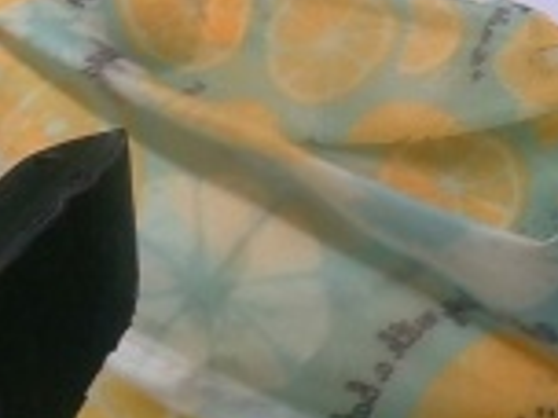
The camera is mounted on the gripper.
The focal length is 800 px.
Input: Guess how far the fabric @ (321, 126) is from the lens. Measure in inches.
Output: roughly 10in
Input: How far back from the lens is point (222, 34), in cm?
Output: roughly 27cm
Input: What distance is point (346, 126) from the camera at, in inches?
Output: roughly 10in
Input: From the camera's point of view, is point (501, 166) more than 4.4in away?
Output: yes
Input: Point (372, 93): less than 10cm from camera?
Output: no
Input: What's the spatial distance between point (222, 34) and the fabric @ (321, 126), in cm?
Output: roughly 5cm
